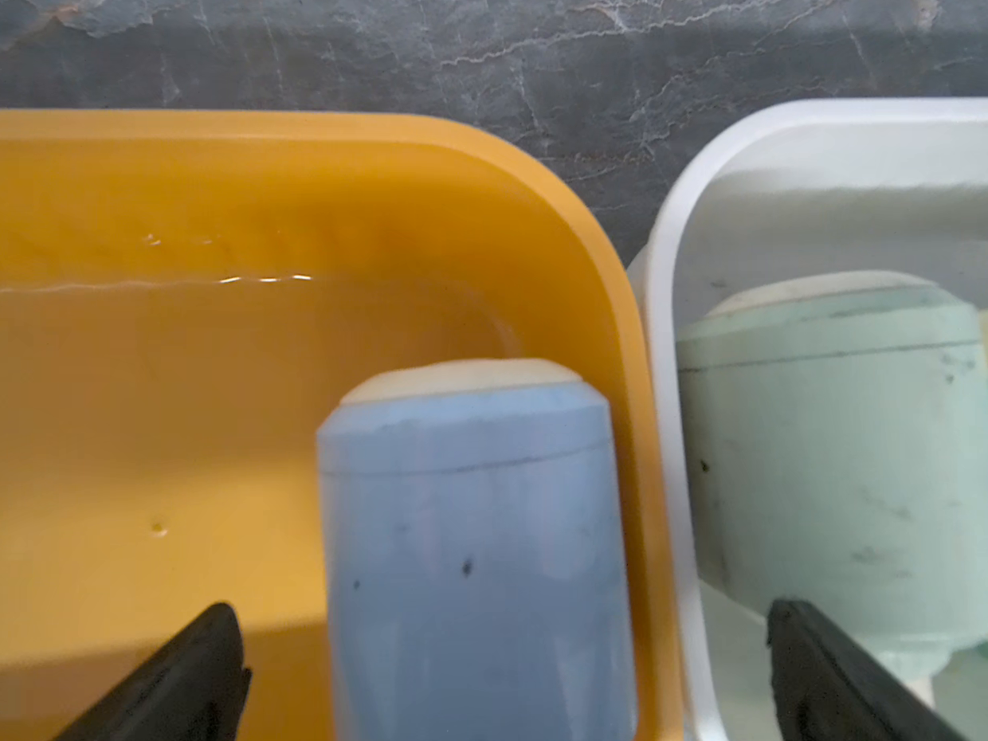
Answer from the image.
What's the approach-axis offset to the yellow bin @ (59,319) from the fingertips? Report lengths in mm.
about 76 millimeters
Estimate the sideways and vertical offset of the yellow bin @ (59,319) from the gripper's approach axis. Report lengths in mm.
126 millimeters left, 23 millimeters up
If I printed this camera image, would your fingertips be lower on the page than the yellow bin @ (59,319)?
yes
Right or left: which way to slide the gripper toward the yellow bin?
left
